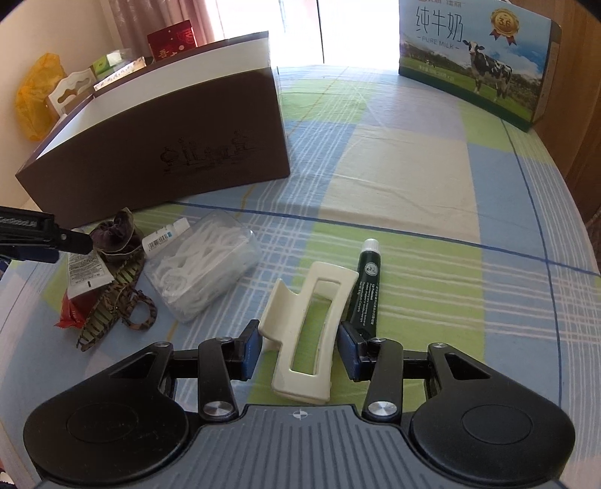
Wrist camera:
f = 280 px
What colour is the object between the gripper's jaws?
The object between the jaws is white.
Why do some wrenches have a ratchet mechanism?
A ratchet lets you keep turning a fastener by swinging the handle back and forth without taking the wrench off.
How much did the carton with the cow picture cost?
I can't tell what the carton cost from the photo.
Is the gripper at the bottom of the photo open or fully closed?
The gripper is partly open, with its jaws on either side of an object.
What's the range from the camera to the checked cloth at <413, 181>? Use metres. A rough figure will do.
0.26
